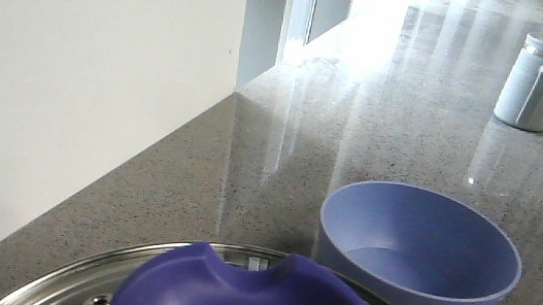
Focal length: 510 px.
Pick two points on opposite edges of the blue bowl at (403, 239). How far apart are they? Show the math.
Physical size ≈ 15.0 cm
Opposite edges: (332, 194), (499, 300)
Size in pixels = sqrt((499 - 332)^2 + (300 - 194)^2) = 198 px
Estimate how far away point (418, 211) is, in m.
0.452
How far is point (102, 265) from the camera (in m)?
0.190
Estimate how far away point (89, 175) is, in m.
0.499
